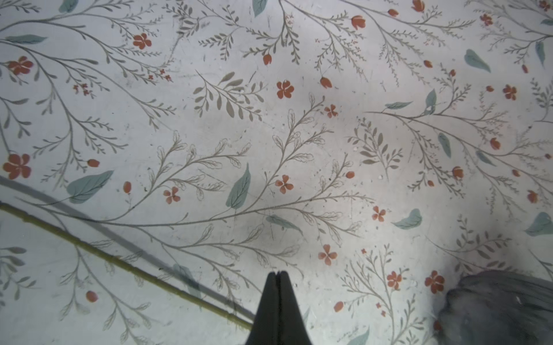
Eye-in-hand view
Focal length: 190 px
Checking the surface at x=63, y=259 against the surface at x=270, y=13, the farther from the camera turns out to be the surface at x=270, y=13.
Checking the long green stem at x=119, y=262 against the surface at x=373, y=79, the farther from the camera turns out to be the surface at x=373, y=79.
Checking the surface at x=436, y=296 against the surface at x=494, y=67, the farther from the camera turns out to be the surface at x=494, y=67.
